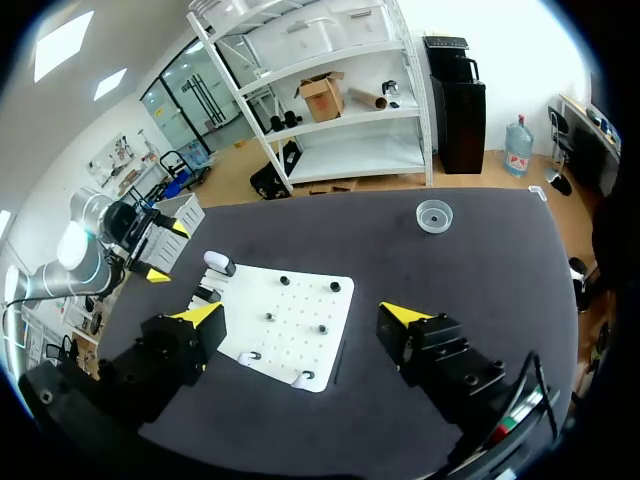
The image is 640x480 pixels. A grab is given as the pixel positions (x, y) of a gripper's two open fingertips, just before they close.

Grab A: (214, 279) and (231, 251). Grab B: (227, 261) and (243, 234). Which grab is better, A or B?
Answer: A

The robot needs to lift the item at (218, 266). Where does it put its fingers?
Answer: [[217, 275], [227, 255]]

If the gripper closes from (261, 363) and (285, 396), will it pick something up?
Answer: No

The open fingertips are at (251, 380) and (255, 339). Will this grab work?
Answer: Yes

